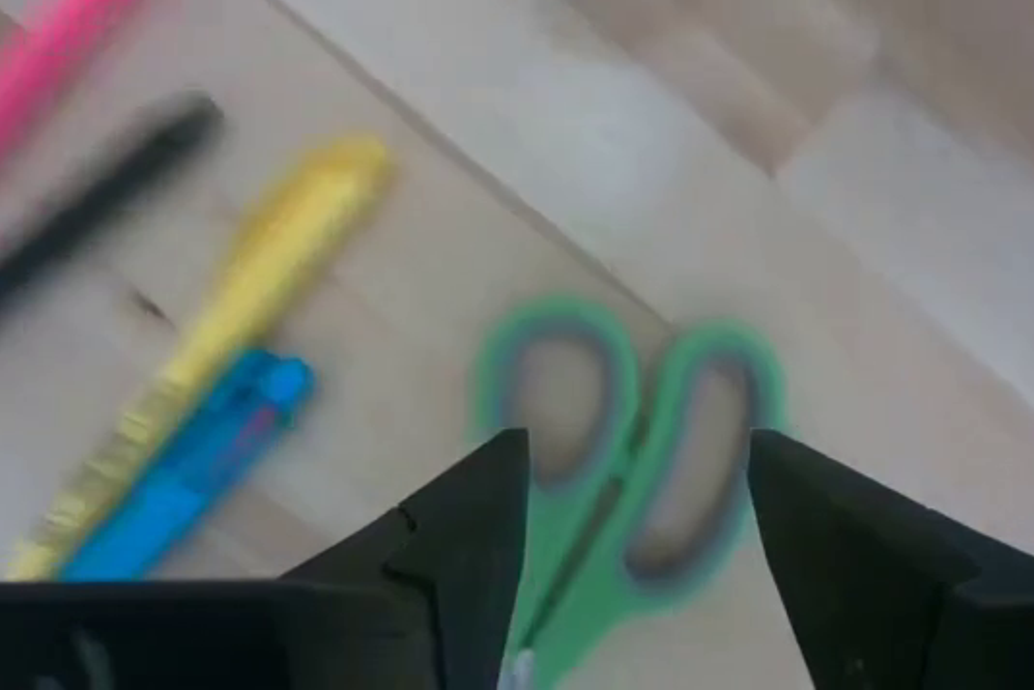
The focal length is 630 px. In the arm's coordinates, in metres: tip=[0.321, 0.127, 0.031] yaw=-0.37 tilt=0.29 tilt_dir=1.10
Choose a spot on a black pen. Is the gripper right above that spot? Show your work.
Black pen: pixel (178, 136)
Going straight down, the gripper lands at: (622, 412)
Gap right in the picture ~ -0.102 m
Gap up in the picture ~ 0.064 m
Picture right, in the arm's axes = (cos(yaw), sin(yaw)) = (cos(-0.37), sin(-0.37)) = (0.932, -0.362)
Picture up, in the arm's axes = (-sin(yaw), cos(yaw)) = (0.362, 0.932)
Move = gap right * picture right + gap up * picture up = -0.102 * (0.932, -0.362) + 0.064 * (0.362, 0.932) = (-0.072, 0.097) m
Goal = tip + move = (0.321, 0.127) + (-0.072, 0.097) = (0.249, 0.224) m
Distance to move = sqrt((-0.072)**2 + 0.097**2) = 0.121 m
Lined up (within 0.02 m)? 0.121 >= 0.02, so no
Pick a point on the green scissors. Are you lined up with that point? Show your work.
Green scissors: pixel (586, 590)
Going straight down, the gripper lands at: (622, 412)
Gap right in the picture ~ -0.009 m
Gap up in the picture ~ -0.041 m
Picture right, in the arm's axes = (cos(yaw), sin(yaw)) = (cos(-0.37), sin(-0.37)) = (0.932, -0.362)
Picture up, in the arm's axes = (-sin(yaw), cos(yaw)) = (0.362, 0.932)
Move = gap right * picture right + gap up * picture up = -0.009 * (0.932, -0.362) + (-0.041) * (0.362, 0.932) = (-0.023, -0.035) m
Goal = tip + move = (0.321, 0.127) + (-0.023, -0.035) = (0.298, 0.092) m
Distance to move = sqrt((-0.023)**2 + (-0.035)**2) = 0.042 m
Lined up (within 0.02 m)? 0.042 >= 0.02, so no
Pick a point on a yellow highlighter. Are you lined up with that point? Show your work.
Yellow highlighter: pixel (306, 215)
Going straight down, the gripper lands at: (622, 412)
Gap right in the picture ~ -0.071 m
Gap up in the picture ~ 0.045 m
Picture right, in the arm's axes = (cos(yaw), sin(yaw)) = (cos(-0.37), sin(-0.37)) = (0.932, -0.362)
Picture up, in the arm's axes = (-sin(yaw), cos(yaw)) = (0.362, 0.932)
Move = gap right * picture right + gap up * picture up = -0.071 * (0.932, -0.362) + 0.045 * (0.362, 0.932) = (-0.050, 0.068) m
Goal = tip + move = (0.321, 0.127) + (-0.050, 0.068) = (0.271, 0.195) m
Distance to move = sqrt((-0.050)**2 + 0.068**2) = 0.084 m
Lined up (within 0.02 m)? 0.084 >= 0.02, so no
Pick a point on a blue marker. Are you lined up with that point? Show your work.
Blue marker: pixel (238, 422)
Going straight down, the gripper lands at: (622, 412)
Gap right in the picture ~ -0.087 m
Gap up in the picture ~ 0.000 m
Picture right, in the arm's axes = (cos(yaw), sin(yaw)) = (cos(-0.37), sin(-0.37)) = (0.932, -0.362)
Picture up, in the arm's axes = (-sin(yaw), cos(yaw)) = (0.362, 0.932)
Move = gap right * picture right + gap up * picture up = -0.087 * (0.932, -0.362) + 0.000 * (0.362, 0.932) = (-0.081, 0.031) m
Goal = tip + move = (0.321, 0.127) + (-0.081, 0.031) = (0.240, 0.158) m
Distance to move = sqrt((-0.081)**2 + 0.031**2) = 0.087 m
Lined up (within 0.02 m)? 0.087 >= 0.02, so no
